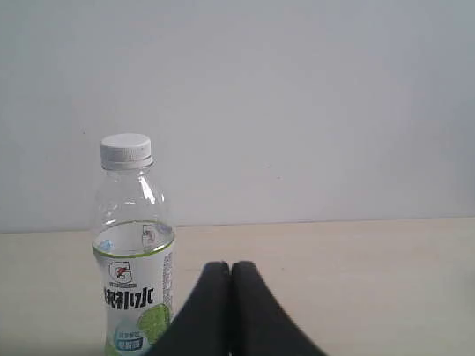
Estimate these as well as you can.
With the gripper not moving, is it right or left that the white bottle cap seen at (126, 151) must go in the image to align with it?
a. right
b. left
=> a
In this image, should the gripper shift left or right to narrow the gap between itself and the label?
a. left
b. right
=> a
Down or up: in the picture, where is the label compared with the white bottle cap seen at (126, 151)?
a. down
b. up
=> a
